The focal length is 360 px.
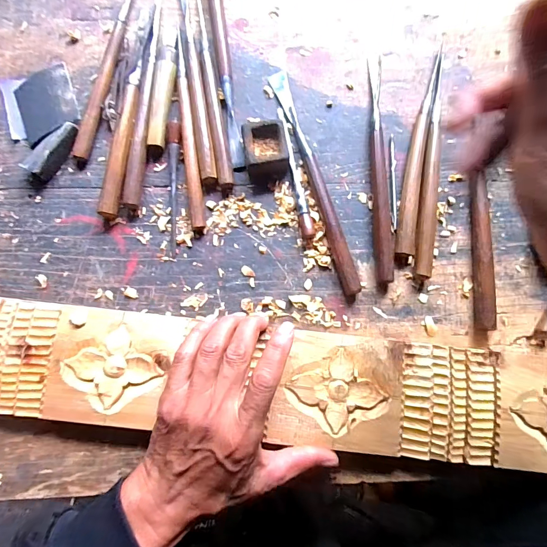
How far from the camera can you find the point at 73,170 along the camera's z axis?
396mm

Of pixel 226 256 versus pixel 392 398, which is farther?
pixel 226 256

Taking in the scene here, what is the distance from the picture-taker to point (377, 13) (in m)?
0.409

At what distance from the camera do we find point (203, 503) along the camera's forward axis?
0.957 feet

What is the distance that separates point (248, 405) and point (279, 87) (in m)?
0.332

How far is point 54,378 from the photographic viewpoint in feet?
1.106

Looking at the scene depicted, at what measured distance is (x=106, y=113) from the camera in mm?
391

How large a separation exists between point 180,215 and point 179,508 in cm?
26.1

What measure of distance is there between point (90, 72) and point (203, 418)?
0.397 metres

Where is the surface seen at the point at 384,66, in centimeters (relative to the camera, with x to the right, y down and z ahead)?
(12.8, -23.9, 39.9)

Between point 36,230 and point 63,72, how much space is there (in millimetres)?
178

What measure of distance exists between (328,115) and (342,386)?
287 mm

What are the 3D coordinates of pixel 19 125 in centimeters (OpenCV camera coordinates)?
(-28.1, -16.5, 40.4)

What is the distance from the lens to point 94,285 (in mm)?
378

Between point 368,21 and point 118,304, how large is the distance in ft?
1.394

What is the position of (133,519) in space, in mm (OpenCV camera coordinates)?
(-105, 185, 289)

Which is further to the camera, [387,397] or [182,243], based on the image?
[182,243]

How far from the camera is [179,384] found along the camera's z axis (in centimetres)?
29.7

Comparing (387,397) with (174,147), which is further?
(174,147)

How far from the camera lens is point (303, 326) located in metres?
0.365

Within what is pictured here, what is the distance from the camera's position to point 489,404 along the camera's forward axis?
326 mm
